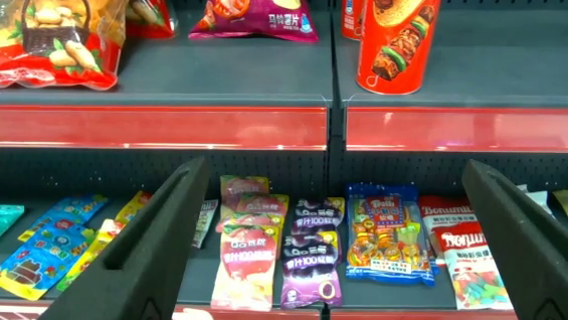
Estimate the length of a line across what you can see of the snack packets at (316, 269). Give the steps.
Real size ≈ 9.9 cm
Edges: (283, 271), (335, 268)
Size in the image = √((335 − 283)² + (271 − 268)²) = 52 px
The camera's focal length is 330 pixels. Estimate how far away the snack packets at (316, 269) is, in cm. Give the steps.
Distance from the camera = focal length × real size / size in the image = 330 × 9.9 / 52 = 62.8 cm
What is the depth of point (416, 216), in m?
0.69
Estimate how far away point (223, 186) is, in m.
0.76
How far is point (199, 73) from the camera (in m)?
0.35
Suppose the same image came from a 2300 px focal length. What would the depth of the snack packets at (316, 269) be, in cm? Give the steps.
Distance from the camera = focal length × real size / size in the image = 2300 × 9.9 / 52 = 437.9 cm
